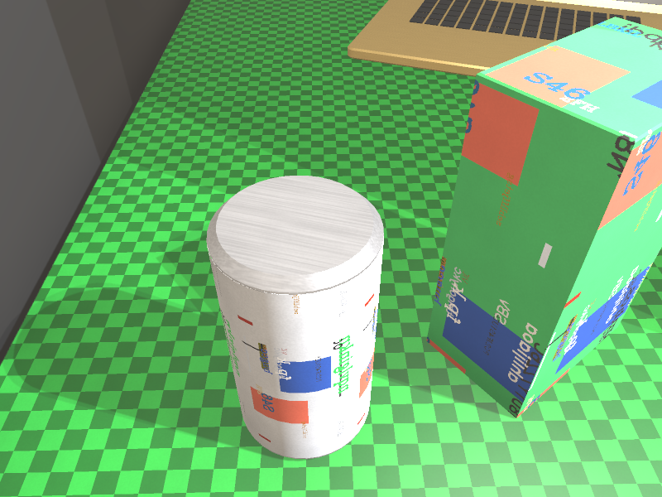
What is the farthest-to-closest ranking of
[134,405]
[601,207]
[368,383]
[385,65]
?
[385,65], [134,405], [368,383], [601,207]

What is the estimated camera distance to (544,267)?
8.51 inches

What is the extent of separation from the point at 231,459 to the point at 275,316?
0.359 ft

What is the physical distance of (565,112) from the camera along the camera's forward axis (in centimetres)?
18.1

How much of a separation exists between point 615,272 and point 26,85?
364 millimetres

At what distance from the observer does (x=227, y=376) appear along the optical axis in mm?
293

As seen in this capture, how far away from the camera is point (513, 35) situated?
62.3 cm

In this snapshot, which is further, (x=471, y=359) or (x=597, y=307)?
(x=471, y=359)

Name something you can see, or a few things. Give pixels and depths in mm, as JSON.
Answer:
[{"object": "box", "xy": [552, 209], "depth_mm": 201}]

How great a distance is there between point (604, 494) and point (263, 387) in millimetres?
164

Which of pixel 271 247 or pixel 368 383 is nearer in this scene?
pixel 271 247

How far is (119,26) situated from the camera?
51.7cm

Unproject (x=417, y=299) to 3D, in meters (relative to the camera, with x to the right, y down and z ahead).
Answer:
(0.054, 0.032, 0.335)

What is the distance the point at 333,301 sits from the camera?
0.185 m

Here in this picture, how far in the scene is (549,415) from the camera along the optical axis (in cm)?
27.6

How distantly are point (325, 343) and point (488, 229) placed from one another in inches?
3.48

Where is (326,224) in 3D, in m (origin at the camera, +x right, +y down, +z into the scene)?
(-0.002, -0.009, 0.198)

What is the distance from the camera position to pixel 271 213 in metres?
0.203
